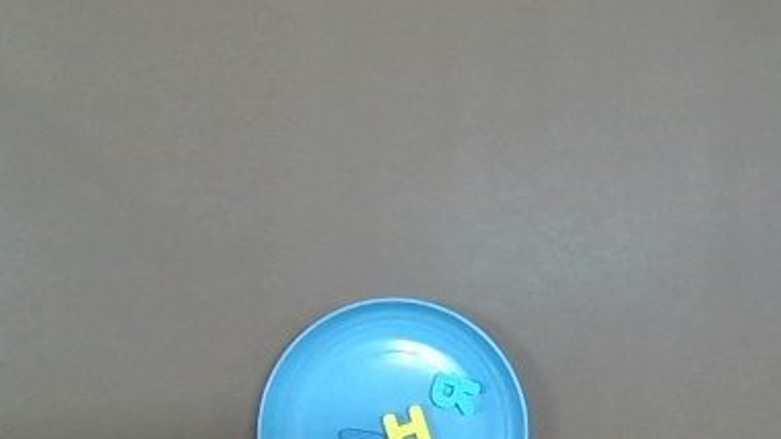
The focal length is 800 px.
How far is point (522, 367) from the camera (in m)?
0.611
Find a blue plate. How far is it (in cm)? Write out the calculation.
Position in the image: (394, 427)
Opposite edges: (258, 433), (526, 433)
Apparent size = 526 - 258 = 268 px
Real size ≈ 19.7 cm
Depth = focal length * real size / apparent size = 800 * 19.7 / 268 = 58.8 cm
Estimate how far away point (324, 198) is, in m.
0.608
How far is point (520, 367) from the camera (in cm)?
61.1
